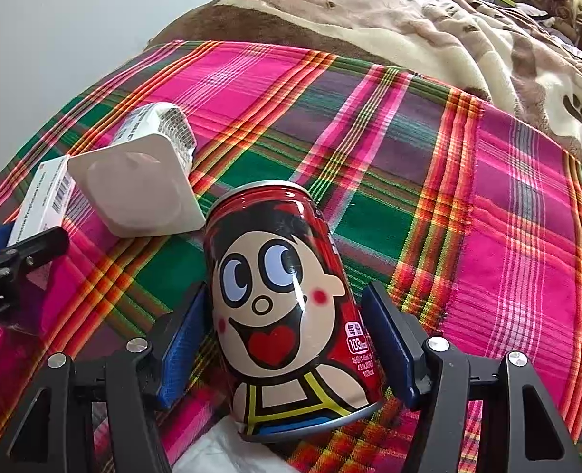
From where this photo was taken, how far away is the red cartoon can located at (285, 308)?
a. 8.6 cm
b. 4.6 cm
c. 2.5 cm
a. 8.6 cm
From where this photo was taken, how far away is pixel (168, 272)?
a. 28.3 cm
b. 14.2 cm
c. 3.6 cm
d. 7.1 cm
b. 14.2 cm
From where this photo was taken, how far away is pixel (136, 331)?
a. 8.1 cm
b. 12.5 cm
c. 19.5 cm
b. 12.5 cm
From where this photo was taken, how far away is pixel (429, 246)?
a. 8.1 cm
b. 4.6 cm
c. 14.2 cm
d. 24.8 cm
c. 14.2 cm
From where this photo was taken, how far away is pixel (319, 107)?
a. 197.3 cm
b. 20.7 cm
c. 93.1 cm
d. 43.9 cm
b. 20.7 cm
